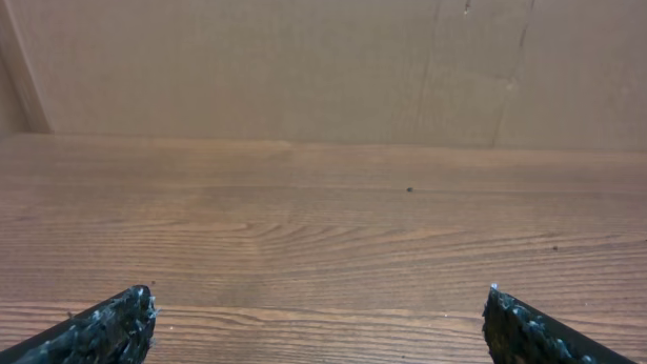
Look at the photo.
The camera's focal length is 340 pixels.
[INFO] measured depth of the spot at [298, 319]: 28.8 centimetres
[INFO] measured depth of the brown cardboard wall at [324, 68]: 56.7 centimetres
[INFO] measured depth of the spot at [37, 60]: 56.9 centimetres
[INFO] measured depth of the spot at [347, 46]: 55.0 centimetres
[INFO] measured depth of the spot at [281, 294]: 31.1 centimetres
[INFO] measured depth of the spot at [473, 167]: 54.5 centimetres
